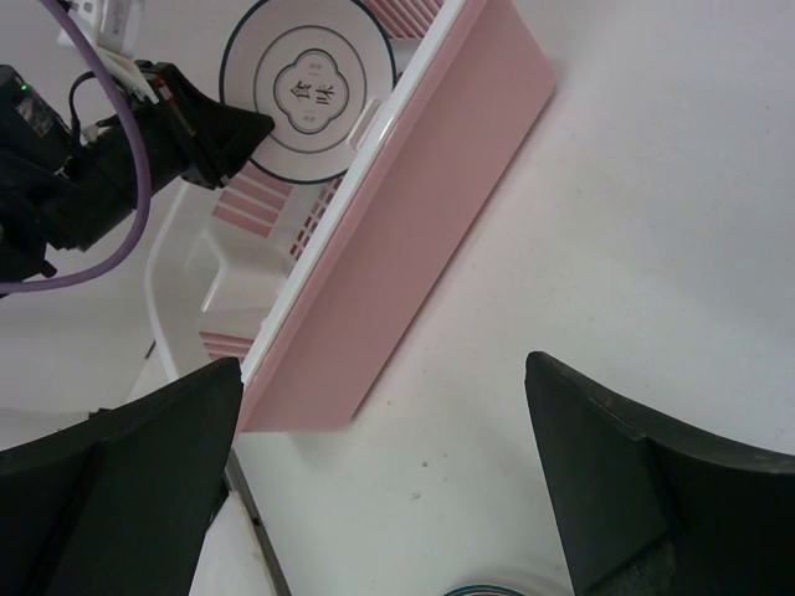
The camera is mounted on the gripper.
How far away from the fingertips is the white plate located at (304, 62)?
0.414 m.

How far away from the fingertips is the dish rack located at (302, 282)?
0.200 m.

